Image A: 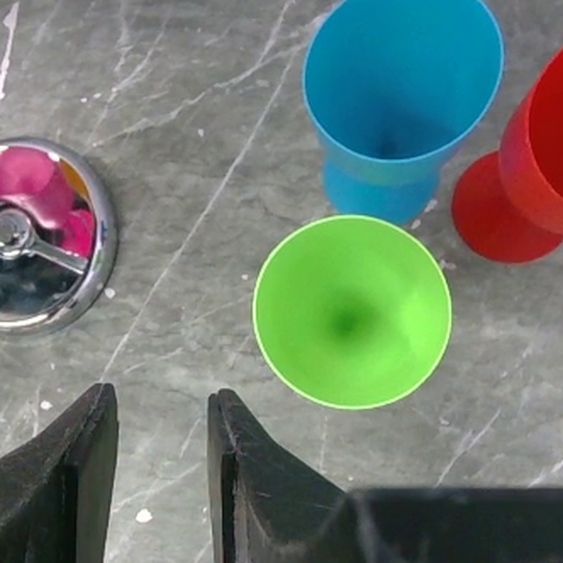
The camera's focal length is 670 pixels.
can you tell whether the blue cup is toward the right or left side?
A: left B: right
B
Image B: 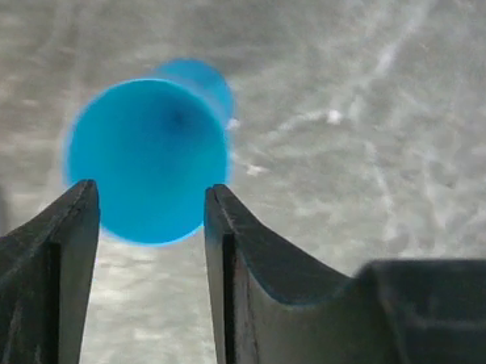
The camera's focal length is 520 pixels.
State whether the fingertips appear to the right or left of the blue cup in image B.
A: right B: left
A
